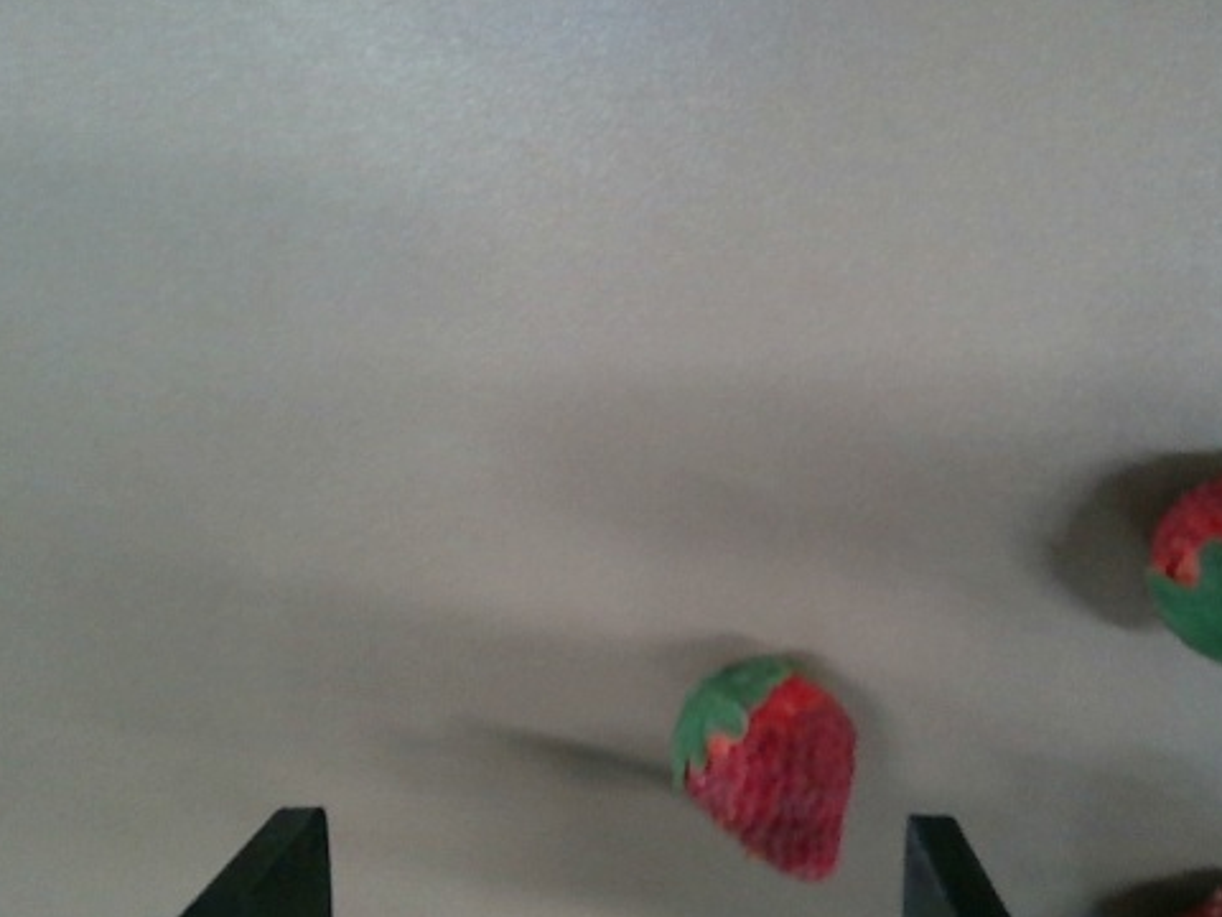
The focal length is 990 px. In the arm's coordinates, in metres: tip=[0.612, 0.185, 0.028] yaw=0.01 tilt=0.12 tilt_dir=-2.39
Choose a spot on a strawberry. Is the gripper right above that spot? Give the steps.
Strawberry: at (762, 739)
Where the gripper would land: (649, 749)
Gap right in the image ≈ 0.022 m
Gap up in the image ≈ 0.015 m
Image right, in the arm's axes = (cos(yaw), sin(yaw)) = (cos(0.01), sin(0.01)) = (1.000, 0.010)
Image up, in the arm's axes = (-sin(yaw), cos(yaw)) = (-0.010, 1.000)
Move = gap right × image right + gap up × image up = 0.022 × (1.000, 0.010) + 0.015 × (-0.010, 1.000) = (0.022, 0.015) m
Target = tip + move = (0.612, 0.185) + (0.022, 0.015) = (0.634, 0.200) m
Distance to move = √(0.022² + 0.015²) = 0.027 m
Lined up (within 0.02 m)? 0.027 ≥ 0.02, so no
